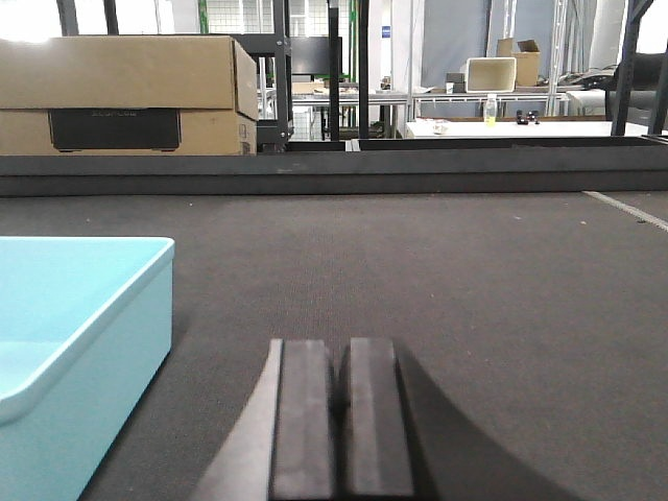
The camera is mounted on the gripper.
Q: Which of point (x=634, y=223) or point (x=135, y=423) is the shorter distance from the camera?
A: point (x=135, y=423)
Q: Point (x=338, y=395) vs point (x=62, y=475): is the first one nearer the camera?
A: yes
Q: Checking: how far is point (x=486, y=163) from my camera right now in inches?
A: around 38.2 inches
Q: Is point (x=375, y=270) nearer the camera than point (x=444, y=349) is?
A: no
